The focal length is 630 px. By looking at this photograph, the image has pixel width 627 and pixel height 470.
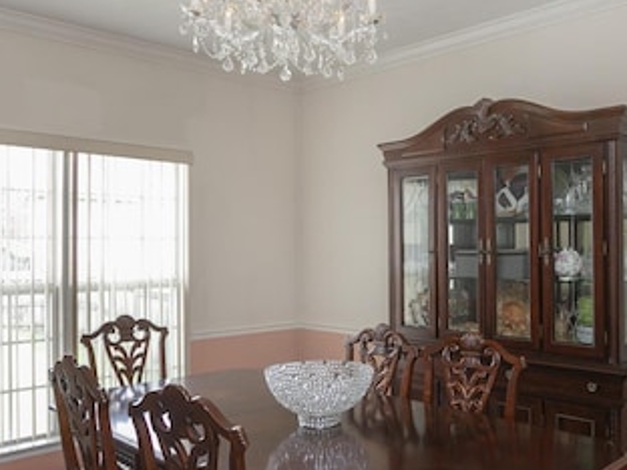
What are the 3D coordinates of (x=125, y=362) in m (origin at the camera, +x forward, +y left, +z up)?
(3.50, 0.99, -0.69)

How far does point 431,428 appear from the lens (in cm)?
220

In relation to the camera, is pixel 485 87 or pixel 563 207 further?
pixel 485 87

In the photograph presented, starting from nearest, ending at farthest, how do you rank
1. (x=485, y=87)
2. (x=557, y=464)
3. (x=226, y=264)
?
(x=557, y=464), (x=485, y=87), (x=226, y=264)

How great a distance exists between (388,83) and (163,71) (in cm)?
153

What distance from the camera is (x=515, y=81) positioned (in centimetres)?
365

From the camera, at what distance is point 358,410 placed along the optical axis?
2.47 metres

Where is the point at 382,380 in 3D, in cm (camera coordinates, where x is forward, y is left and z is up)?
(284, -32, -67)

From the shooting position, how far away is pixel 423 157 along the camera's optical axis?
3641mm

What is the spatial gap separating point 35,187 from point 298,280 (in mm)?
2012

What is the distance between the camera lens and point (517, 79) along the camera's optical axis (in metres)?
3.64

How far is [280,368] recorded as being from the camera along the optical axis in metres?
2.40

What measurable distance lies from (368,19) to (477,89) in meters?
1.71

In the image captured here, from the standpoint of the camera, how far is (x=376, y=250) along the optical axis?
175 inches

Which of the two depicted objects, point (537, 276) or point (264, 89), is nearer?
point (537, 276)

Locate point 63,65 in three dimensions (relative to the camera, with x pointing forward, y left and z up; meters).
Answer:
(4.01, 1.48, 1.02)

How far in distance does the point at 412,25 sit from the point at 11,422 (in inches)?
131

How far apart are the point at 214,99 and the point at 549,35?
7.71 ft

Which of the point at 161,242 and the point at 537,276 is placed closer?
the point at 537,276

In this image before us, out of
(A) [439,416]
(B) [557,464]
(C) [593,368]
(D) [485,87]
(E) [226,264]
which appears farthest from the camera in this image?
(E) [226,264]

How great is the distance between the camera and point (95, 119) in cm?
411

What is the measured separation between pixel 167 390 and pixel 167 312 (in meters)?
2.81

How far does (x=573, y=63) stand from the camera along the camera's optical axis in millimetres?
3377
